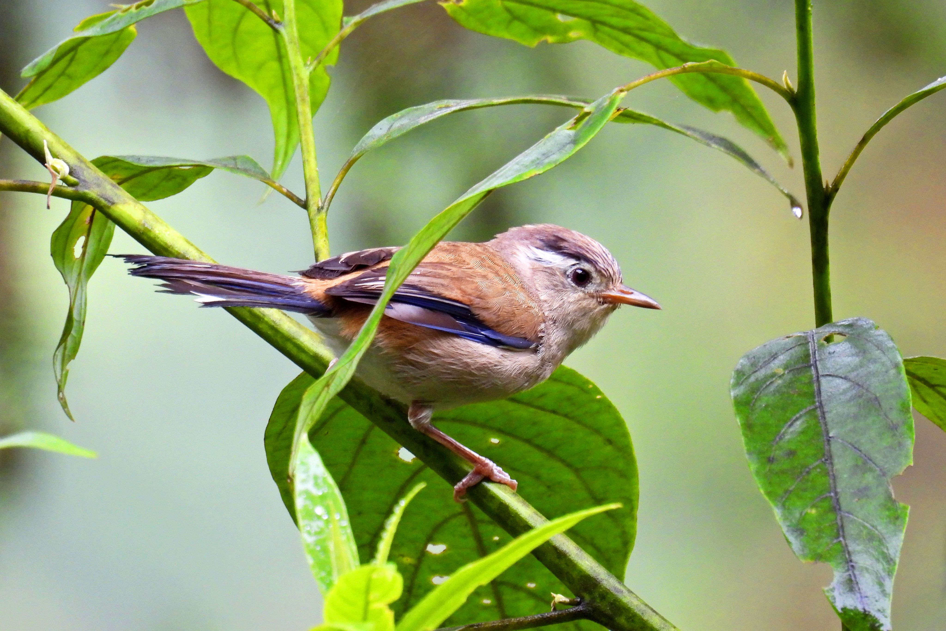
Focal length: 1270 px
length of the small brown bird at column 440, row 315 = 0.141 metres
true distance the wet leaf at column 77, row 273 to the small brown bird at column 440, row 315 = 0.095 metres
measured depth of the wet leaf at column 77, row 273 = 0.304 metres
